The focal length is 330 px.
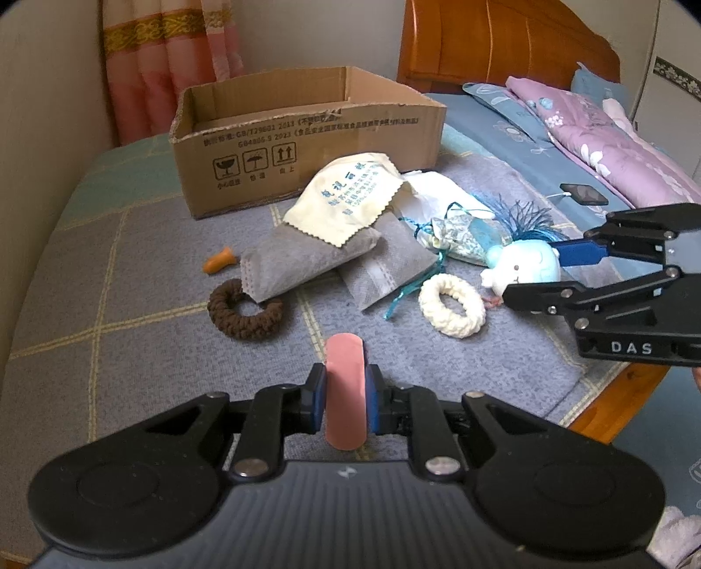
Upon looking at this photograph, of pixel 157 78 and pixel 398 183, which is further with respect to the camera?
pixel 157 78

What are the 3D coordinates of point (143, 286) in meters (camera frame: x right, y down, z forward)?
(-0.149, -0.005, 0.207)

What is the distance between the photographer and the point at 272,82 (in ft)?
1.309

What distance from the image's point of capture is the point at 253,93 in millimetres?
399

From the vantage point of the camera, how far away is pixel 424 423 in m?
0.078

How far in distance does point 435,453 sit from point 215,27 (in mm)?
848

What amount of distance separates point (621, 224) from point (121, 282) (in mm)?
367

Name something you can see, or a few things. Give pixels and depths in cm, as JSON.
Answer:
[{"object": "grey checked bed cover", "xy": [132, 315], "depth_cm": 19.0}, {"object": "yellow printed cloth", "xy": [350, 197], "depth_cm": 23.0}]

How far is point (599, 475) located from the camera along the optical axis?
4.5cm

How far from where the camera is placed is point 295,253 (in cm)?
19.2

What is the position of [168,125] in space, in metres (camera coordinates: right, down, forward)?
(-0.401, -0.380, 0.583)

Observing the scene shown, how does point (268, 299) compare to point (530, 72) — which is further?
point (530, 72)

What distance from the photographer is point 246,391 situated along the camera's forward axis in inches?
6.44

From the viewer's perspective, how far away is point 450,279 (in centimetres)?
20.8

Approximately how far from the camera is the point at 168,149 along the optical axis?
0.361 meters

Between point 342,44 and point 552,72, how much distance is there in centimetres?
101.9

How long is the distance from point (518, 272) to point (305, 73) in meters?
0.424

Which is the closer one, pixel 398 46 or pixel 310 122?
pixel 310 122
